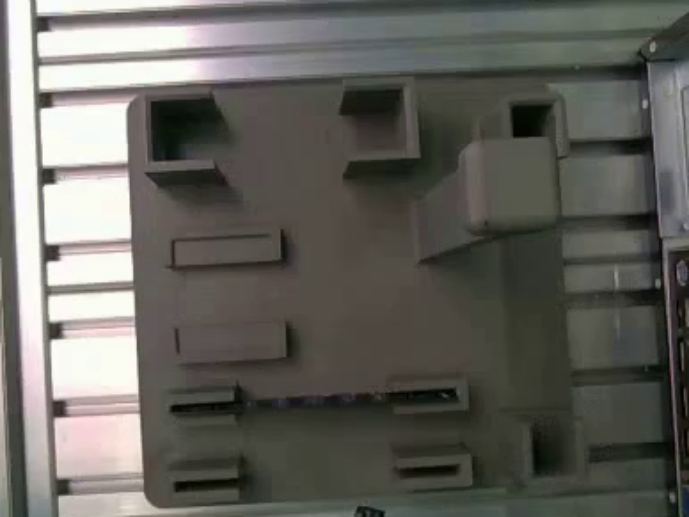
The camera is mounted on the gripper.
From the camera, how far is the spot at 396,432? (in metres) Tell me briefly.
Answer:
The depth at the spot at 396,432 is 0.353 meters.
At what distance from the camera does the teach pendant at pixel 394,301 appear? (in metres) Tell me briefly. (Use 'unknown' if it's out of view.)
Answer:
unknown
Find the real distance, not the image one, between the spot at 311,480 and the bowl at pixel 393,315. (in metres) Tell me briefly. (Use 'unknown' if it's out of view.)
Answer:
unknown
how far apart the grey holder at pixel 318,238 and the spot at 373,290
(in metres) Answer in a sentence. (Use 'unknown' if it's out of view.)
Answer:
The direct distance between the grey holder at pixel 318,238 and the spot at 373,290 works out to 0.038 meters.
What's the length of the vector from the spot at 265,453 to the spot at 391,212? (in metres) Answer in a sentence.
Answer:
The spot at 265,453 and the spot at 391,212 are 0.137 meters apart.
